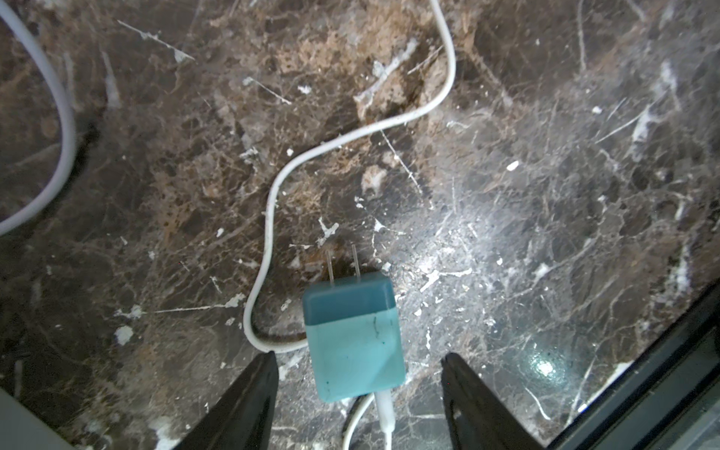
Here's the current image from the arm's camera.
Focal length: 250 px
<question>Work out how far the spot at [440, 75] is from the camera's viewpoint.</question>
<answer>13.0 cm</answer>
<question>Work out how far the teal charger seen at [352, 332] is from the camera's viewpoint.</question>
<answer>10.7 cm</answer>
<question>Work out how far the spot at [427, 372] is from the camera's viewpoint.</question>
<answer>14.5 cm</answer>
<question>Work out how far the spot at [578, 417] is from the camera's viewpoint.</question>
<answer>15.9 cm</answer>
